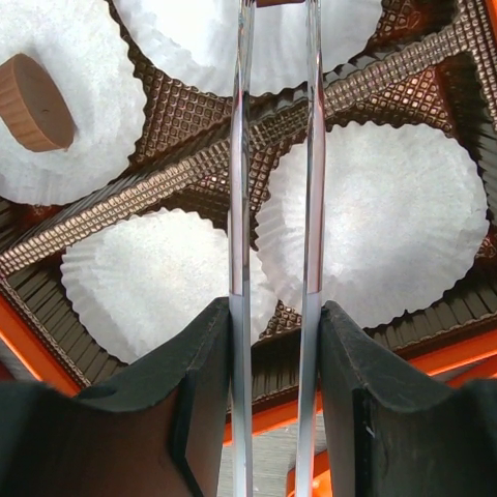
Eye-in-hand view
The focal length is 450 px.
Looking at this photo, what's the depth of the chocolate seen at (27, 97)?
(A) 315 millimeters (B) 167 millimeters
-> B
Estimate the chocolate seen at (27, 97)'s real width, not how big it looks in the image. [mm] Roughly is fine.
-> 24 millimeters
